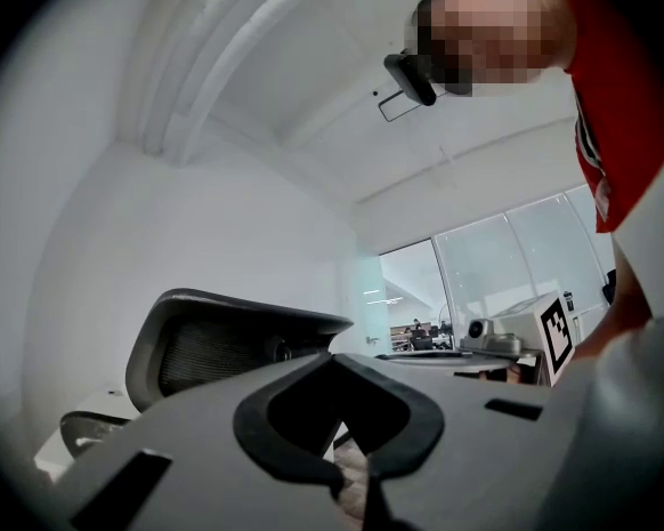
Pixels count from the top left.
Input: The point at (x=335, y=138) — depth? Roughly is fine.
Output: roughly 2.0 meters
Input: Now find how far the point at (x=367, y=220) is from the point at (x=374, y=115). Roughly is fine.
Output: roughly 1.6 meters
Input: Tell me the distance from the camera to the point at (x=367, y=115). Roughly is fine.
Output: roughly 1.8 meters
Input: Distance from camera: which is greater, the point at (x=374, y=115) or the point at (x=412, y=180)?
Output: the point at (x=412, y=180)
Input: How far is the point at (x=367, y=220) from where the picture was taken? Roughly is fine.
Output: roughly 3.0 meters
Input: camera to the point at (x=484, y=216) longer than camera to the point at (x=421, y=163)? (yes/no)
Output: no
